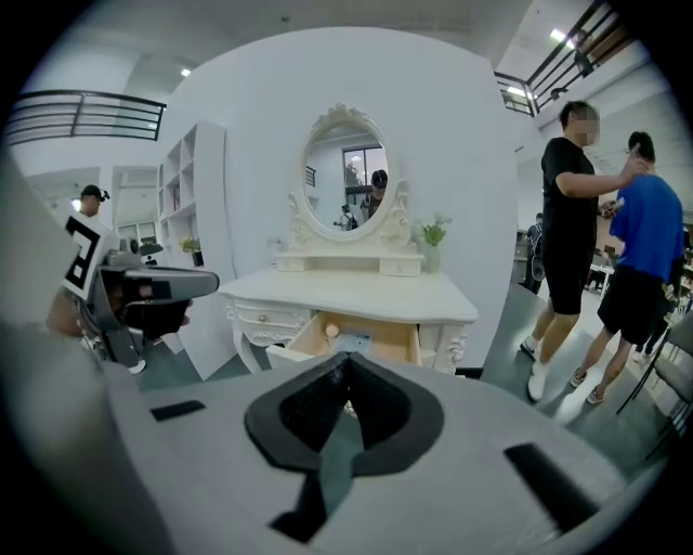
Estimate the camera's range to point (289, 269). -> 0.827 m.
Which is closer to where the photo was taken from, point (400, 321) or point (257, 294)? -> Point (400, 321).
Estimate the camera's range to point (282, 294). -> 0.550 m.
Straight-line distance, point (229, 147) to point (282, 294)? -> 1.314 m.
